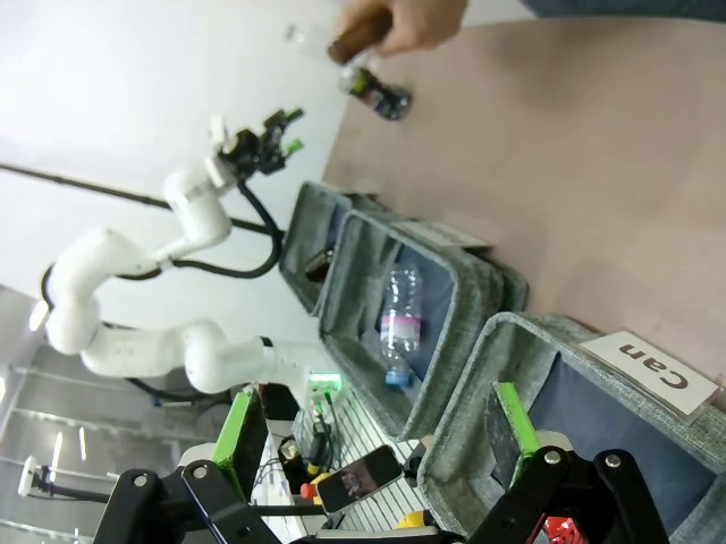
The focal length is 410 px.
How far off is the point at (659, 332) from whoever took this picture (cm)? 28.7
What's the depth of the point at (648, 19) in this frame (cm)? 30.4
Between the point at (582, 264) and the point at (124, 411), which is at greater depth? point at (124, 411)
How far is it from the point at (437, 516) over to the point at (45, 414) (cm)? 375.6
How far into the scene is the point at (437, 516), counting from the camera (cm)? 37.6
